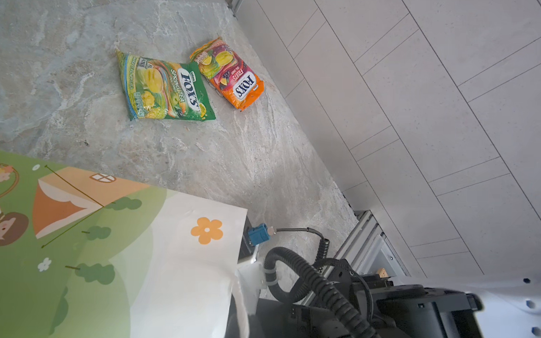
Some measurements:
farther item, pixel (183,68) vs pixel (151,93):
Pixel (183,68).
closer: the yellow-green packet at pixel (166,88) or pixel (262,183):
The yellow-green packet at pixel (166,88).
est. distance pixel (151,93) to the yellow-green packet at pixel (166,88):
3.2 centimeters.
pixel (326,94) z distance from camera:
67.7 centimeters.
